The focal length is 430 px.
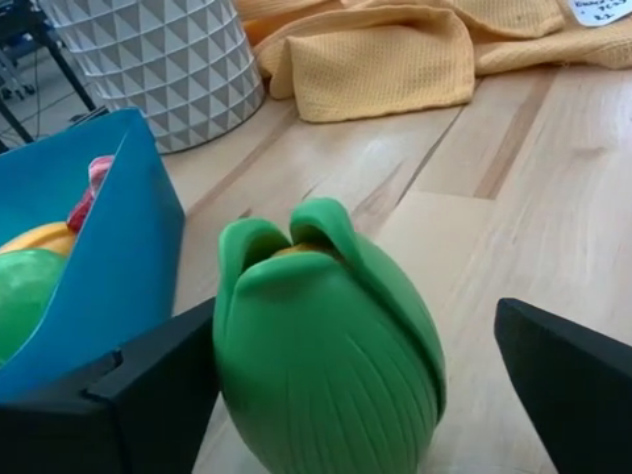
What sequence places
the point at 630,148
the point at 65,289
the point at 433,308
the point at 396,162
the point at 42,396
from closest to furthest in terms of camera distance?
the point at 42,396
the point at 65,289
the point at 433,308
the point at 630,148
the point at 396,162

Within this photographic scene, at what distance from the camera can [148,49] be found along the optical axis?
0.961 ft

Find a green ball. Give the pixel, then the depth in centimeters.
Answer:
(13, 296), 17.2 centimeters

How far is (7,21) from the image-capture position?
109.56 inches

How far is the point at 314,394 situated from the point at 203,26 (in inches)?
11.64

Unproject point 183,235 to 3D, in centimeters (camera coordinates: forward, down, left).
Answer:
(24.6, -0.1, 7.6)

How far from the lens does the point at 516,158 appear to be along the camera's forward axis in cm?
20.8

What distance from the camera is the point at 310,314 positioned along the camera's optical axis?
80 millimetres

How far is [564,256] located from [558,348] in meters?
0.090

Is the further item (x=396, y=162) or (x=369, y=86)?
(x=369, y=86)

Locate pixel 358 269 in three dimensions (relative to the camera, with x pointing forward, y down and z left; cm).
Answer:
(8.0, 0.6, -0.8)

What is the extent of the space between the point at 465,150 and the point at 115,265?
0.583 feet

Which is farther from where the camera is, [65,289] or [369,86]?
[369,86]

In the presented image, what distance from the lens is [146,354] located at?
0.240ft

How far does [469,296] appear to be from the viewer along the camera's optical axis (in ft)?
0.510

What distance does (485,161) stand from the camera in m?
0.214

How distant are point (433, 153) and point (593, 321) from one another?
126 mm

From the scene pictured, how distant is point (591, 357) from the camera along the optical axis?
0.072m
